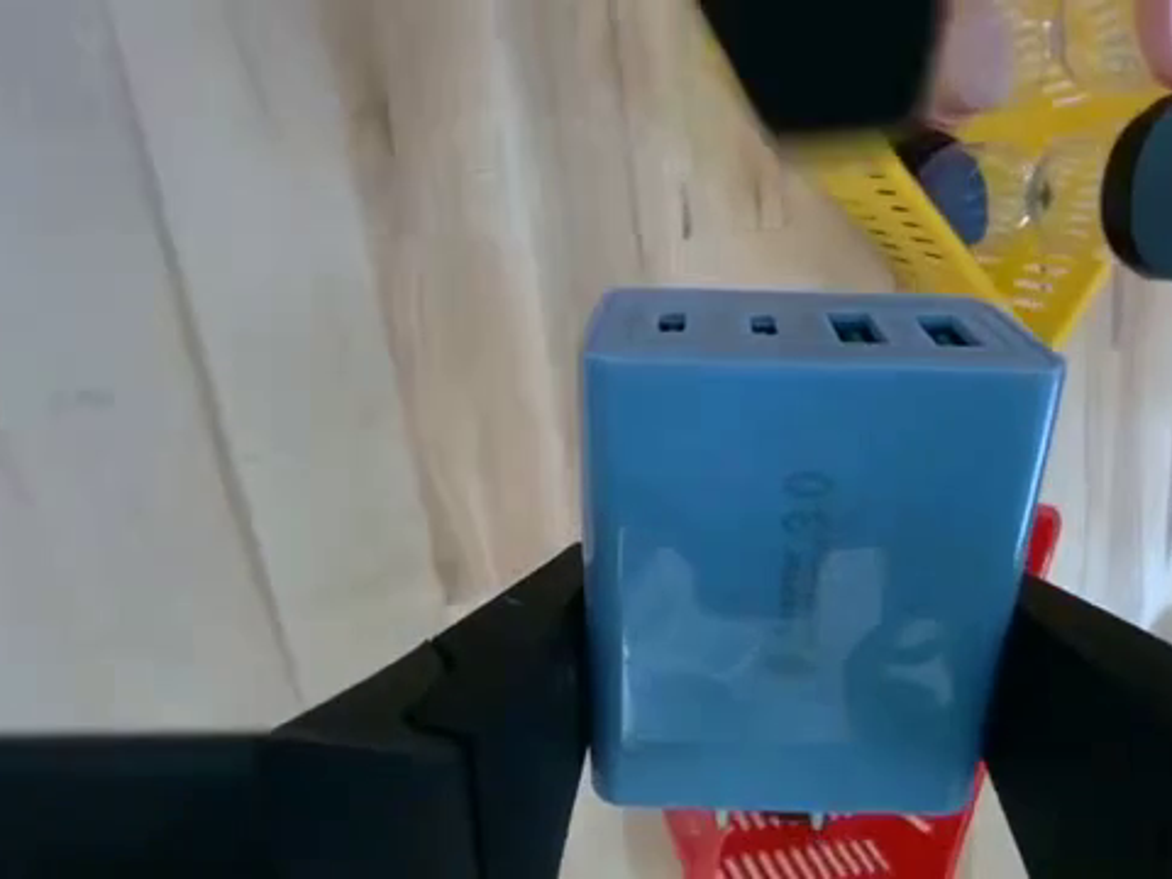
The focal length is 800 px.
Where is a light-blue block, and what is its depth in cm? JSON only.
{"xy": [816, 426], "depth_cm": 7.4}
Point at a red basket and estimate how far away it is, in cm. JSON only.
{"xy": [763, 838], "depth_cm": 28.8}
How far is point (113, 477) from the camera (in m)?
0.194
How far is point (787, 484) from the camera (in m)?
0.077
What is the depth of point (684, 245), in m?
0.250
